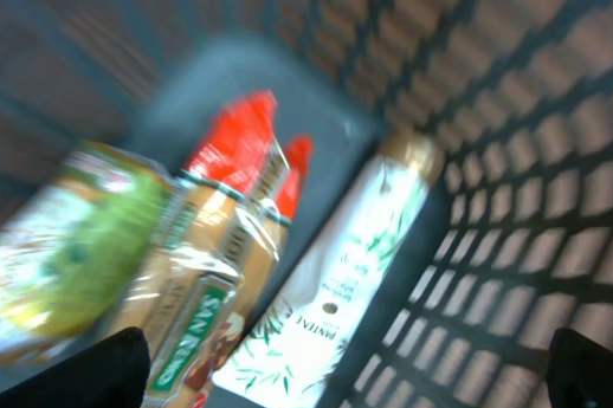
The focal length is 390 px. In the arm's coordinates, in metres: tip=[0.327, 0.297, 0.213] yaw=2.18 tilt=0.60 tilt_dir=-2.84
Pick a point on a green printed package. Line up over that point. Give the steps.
Green printed package: pixel (53, 266)
Going straight down, the gripper lands at: (287, 290)
Error right in the image ≈ -0.128 m
Error up in the image ≈ 0.016 m
Image right, in the arm's axes = (cos(yaw), sin(yaw)) = (cos(2.18), sin(2.18)) = (-0.572, 0.820)
Image up, in the arm's axes = (-sin(yaw), cos(yaw)) = (-0.820, -0.572)
Move = error right * image right + error up * image up = -0.128 * (-0.572, 0.820) + 0.016 * (-0.820, -0.572) = (0.060, -0.114) m
New position = tip + move = (0.327, 0.297) + (0.060, -0.114) = (0.387, 0.183) m
Distance to move = sqrt(0.060^2 + (-0.114)^2) = 0.129 m
Lined up before moving (within 0.02 m)? 0.129 >= 0.02, so no
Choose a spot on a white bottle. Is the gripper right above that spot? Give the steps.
White bottle: pixel (277, 370)
Going straight down, the gripper lands at: (287, 290)
Error right in the image ≈ -0.005 m
Error up in the image ≈ -0.053 m
Image right, in the arm's axes = (cos(yaw), sin(yaw)) = (cos(2.18), sin(2.18)) = (-0.572, 0.820)
Image up, in the arm's axes = (-sin(yaw), cos(yaw)) = (-0.820, -0.572)
Move = error right * image right + error up * image up = -0.005 * (-0.572, 0.820) + (-0.053) * (-0.820, -0.572) = (0.046, 0.026) m
New position = tip + move = (0.327, 0.297) + (0.046, 0.026) = (0.373, 0.323) m
Distance to move = sqrt(0.046^2 + 0.026^2) = 0.053 m
Lined up (within 0.02 m)? 0.053 >= 0.02, so no
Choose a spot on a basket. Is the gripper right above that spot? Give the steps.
Basket: pixel (559, 89)
Going straight down, the gripper lands at: (287, 290)
Error right in the image ≈ 0.117 m
Error up in the image ≈ 0.103 m
Image right, in the arm's axes = (cos(yaw), sin(yaw)) = (cos(2.18), sin(2.18)) = (-0.572, 0.820)
Image up, in the arm's axes = (-sin(yaw), cos(yaw)) = (-0.820, -0.572)
Move = error right * image right + error up * image up = 0.117 * (-0.572, 0.820) + 0.103 * (-0.820, -0.572) = (-0.151, 0.037) m
New position = tip + move = (0.327, 0.297) + (-0.151, 0.037) = (0.176, 0.334) m
Distance to move = sqrt((-0.151)^2 + 0.037^2) = 0.155 m
Lined up (within 0.02 m)? 0.155 >= 0.02, so no
